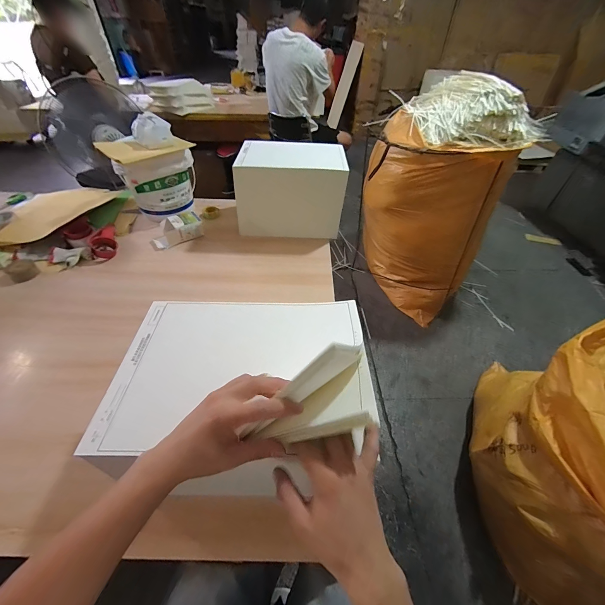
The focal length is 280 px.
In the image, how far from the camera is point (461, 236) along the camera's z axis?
1.440 m

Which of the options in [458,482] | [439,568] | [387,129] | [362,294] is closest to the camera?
[439,568]

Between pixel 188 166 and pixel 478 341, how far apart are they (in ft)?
5.860

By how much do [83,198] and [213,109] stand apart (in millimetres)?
1545

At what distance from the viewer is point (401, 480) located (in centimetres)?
117.2

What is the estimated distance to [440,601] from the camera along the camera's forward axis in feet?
3.129

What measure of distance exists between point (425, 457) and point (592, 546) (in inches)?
21.11

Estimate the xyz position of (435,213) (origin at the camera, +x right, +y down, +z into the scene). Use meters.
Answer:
(0.700, -0.469, 1.453)

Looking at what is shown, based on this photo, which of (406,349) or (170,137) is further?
(406,349)

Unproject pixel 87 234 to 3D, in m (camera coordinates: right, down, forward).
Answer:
(-0.713, -0.226, 0.912)

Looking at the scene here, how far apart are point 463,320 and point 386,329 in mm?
532

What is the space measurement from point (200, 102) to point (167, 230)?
1.698 metres

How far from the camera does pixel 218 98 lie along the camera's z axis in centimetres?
217.5

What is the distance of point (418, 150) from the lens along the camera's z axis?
4.027 ft

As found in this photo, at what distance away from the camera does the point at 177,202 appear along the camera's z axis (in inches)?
40.99

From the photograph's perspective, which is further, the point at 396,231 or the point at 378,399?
the point at 396,231

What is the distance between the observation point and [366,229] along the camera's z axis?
174.7 cm

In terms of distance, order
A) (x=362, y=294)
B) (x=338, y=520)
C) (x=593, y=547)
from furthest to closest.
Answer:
(x=362, y=294)
(x=593, y=547)
(x=338, y=520)

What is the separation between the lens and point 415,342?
1.671 metres

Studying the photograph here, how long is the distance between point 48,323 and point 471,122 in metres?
1.756

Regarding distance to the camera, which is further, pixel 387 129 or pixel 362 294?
pixel 362 294

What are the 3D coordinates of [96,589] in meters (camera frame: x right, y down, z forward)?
(-0.197, 0.274, 0.263)

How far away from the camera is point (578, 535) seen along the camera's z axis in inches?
30.97
